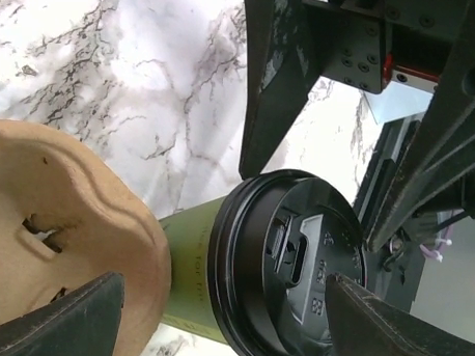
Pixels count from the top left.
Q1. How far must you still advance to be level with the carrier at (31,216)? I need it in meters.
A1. 0.039 meters

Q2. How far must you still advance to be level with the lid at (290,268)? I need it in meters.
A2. 0.011 meters

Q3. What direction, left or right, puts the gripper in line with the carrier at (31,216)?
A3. left

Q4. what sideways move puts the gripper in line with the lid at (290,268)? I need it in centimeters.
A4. right by 2.6 centimeters

